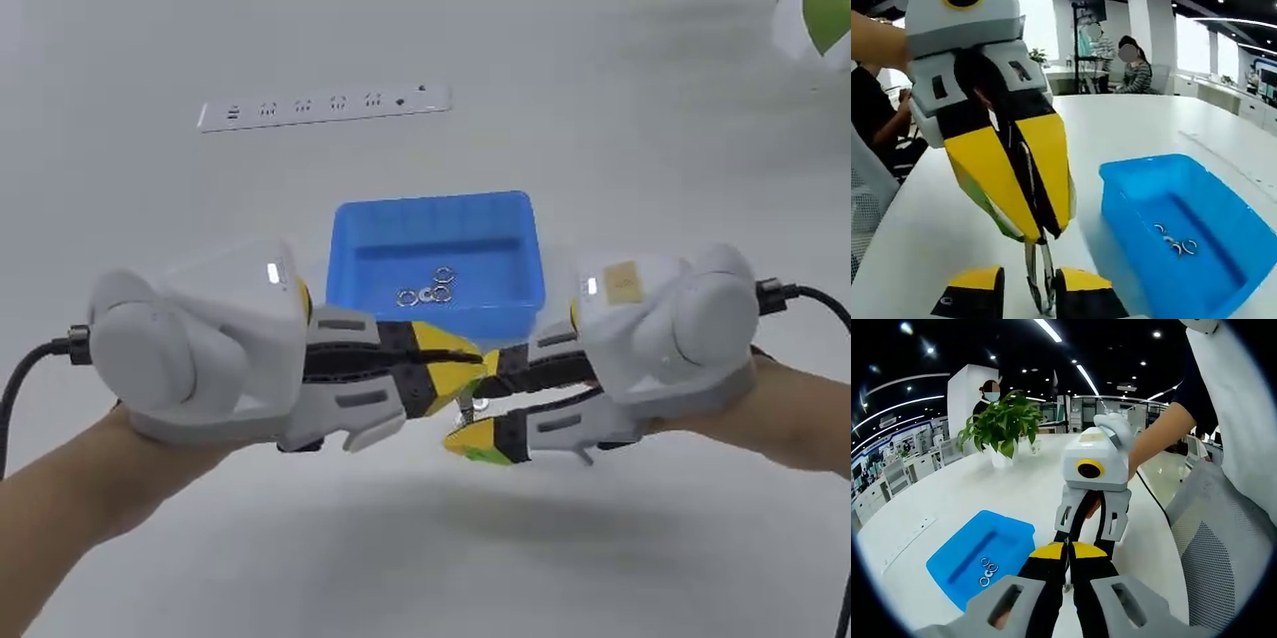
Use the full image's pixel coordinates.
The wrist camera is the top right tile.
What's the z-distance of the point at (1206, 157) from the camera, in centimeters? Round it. Maybe 34 centimeters.
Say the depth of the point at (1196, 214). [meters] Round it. Roughly 0.20 meters from the viewpoint.
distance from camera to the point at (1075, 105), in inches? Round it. It's about 26 inches away.
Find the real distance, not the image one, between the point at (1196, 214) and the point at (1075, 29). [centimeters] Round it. It's about 199 centimeters.
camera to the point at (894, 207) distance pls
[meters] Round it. The camera is 0.21 meters from the point at (894, 207).
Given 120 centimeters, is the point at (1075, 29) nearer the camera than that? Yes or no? no
